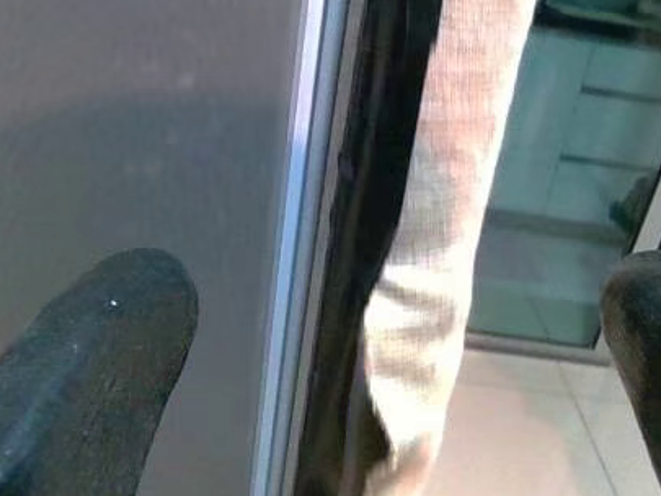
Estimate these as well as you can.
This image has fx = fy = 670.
[request] What's the camera depth reading for the spot at pixel column 128, row 128?
A) 5.8 cm
B) 12.6 cm
[reply] B) 12.6 cm
[request] the spot at pixel column 154, row 188 or the spot at pixel column 119, row 292 nearer to camera
A) the spot at pixel column 119, row 292
B) the spot at pixel column 154, row 188
[reply] A) the spot at pixel column 119, row 292
[request] From where this photo was taken, how far away is the spot at pixel column 87, row 487?
A) 3.4 cm
B) 13.2 cm
C) 6.7 cm
[reply] C) 6.7 cm
[request] What is the range offset of the spot at pixel column 193, row 54 behind the spot at pixel column 69, row 363?
A) 2.5 cm
B) 5.1 cm
C) 1.2 cm
[reply] B) 5.1 cm
[request] how far is it the spot at pixel column 119, row 292 to the spot at pixel column 193, row 54
A) 2.7 cm
B) 5.5 cm
C) 3.8 cm
[reply] B) 5.5 cm
